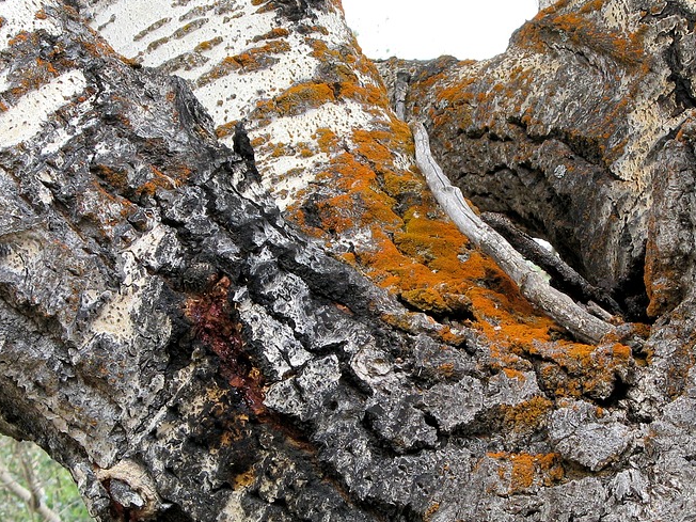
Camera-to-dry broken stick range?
roughly 45.4 inches
